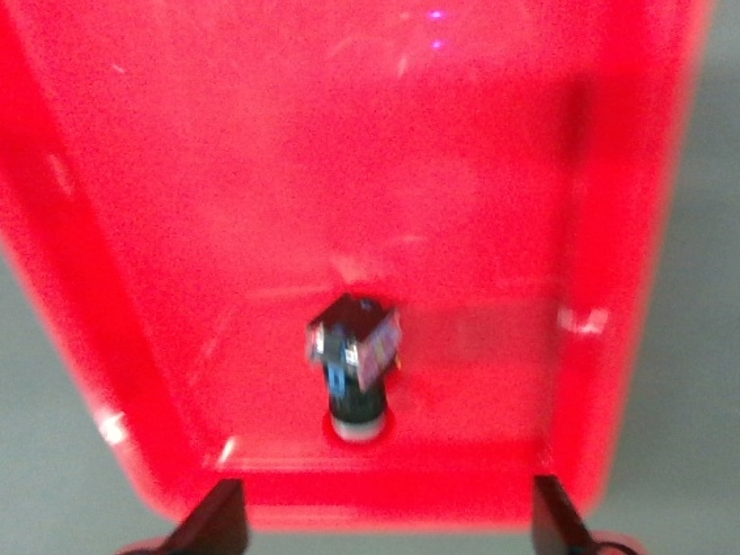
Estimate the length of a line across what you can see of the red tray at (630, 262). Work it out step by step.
Real size ~ 27.0 cm
Opposite edges: (13, 265), (650, 265)
Size in the image = 650 - 13 = 637 px
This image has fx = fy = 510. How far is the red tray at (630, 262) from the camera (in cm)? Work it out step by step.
Distance = focal length * real size / size in the image = 510 * 27.0 / 637 = 21.6 cm
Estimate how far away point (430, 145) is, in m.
0.206
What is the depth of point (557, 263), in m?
0.232
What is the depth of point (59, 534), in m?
0.361
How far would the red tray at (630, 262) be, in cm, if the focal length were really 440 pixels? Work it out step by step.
Distance = focal length * real size / size in the image = 440 * 27.0 / 637 = 18.6 cm
